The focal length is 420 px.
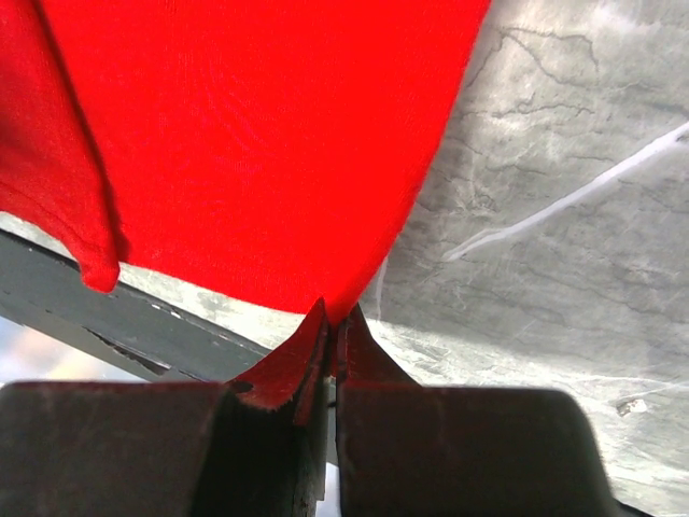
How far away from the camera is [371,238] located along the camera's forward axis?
117 mm

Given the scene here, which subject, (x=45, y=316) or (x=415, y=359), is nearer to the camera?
(x=415, y=359)

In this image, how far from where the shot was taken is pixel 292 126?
0.335 feet

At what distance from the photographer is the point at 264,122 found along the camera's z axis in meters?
0.104

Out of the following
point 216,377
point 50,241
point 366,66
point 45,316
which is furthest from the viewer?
point 45,316

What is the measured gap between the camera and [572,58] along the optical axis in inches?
2.86

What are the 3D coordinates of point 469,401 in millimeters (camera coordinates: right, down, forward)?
(9, 11, 33)

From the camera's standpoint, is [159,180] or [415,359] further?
[415,359]

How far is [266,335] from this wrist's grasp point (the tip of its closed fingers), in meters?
0.058

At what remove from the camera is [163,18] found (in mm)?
94

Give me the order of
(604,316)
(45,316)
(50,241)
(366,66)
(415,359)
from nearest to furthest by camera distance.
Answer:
(366,66) → (604,316) → (415,359) → (50,241) → (45,316)

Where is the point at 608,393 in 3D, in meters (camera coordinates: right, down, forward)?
(0.083, 0.044, 0.135)

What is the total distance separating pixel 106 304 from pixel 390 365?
20.0 cm

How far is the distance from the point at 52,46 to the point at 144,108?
1.07 inches

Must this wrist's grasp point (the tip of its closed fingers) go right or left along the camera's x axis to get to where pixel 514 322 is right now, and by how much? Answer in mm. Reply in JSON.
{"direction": "right", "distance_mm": 54}

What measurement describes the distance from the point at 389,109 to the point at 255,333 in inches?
5.32

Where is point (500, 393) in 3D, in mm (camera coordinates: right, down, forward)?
(12, 11, 33)

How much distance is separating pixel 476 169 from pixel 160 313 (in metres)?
0.181

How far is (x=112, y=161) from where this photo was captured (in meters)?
0.135

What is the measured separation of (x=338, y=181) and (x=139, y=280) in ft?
0.446

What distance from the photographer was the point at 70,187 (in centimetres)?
14.8

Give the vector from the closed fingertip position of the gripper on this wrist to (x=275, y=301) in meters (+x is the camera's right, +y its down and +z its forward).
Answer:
(-0.024, -0.002, 0.008)

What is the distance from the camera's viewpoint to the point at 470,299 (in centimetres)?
12.7

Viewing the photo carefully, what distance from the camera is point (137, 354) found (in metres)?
0.259

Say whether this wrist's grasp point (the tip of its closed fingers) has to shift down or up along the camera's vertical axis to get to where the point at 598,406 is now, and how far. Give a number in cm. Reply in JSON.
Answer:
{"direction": "down", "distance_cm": 3.3}

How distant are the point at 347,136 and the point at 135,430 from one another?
80 mm
